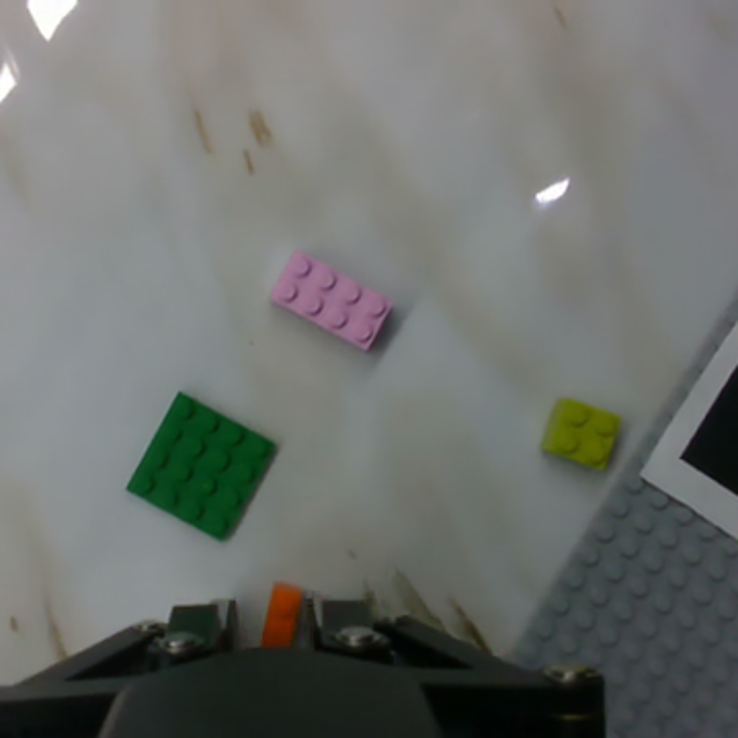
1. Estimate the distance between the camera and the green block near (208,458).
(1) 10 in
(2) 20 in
1
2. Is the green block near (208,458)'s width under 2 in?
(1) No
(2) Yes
2
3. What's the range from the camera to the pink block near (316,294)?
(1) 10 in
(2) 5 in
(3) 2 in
1
